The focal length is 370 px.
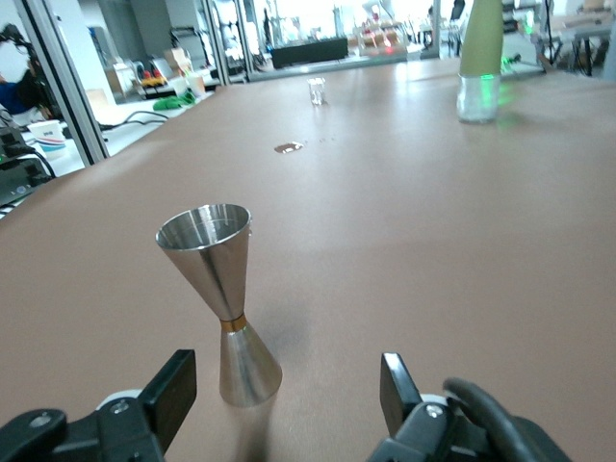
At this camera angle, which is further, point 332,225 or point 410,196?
point 410,196

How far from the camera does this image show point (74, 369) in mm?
271

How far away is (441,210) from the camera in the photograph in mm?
416

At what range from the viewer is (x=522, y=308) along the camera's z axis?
0.268m

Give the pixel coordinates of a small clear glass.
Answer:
[317,90]

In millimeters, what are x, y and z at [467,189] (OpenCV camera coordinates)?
(192, -57, 456)

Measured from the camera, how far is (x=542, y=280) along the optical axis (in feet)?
0.956

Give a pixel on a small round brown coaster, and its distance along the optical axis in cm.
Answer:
[287, 147], 72.4 cm

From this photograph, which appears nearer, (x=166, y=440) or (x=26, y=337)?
(x=166, y=440)

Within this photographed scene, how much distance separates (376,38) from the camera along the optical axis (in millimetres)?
2497

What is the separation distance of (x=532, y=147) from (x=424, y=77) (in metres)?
0.837

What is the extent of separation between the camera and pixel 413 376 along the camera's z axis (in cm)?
22.9

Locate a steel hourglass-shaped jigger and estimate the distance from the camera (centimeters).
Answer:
[226, 308], 20.1 centimeters

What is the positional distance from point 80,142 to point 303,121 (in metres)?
0.481

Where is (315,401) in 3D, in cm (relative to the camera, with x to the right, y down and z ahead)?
(0.3, 10.0, 22.3)

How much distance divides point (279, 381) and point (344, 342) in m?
0.053

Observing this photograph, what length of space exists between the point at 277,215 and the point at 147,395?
34.7 cm

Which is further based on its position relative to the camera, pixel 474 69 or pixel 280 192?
pixel 474 69

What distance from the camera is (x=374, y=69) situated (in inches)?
64.98

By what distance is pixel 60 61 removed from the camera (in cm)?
66.5
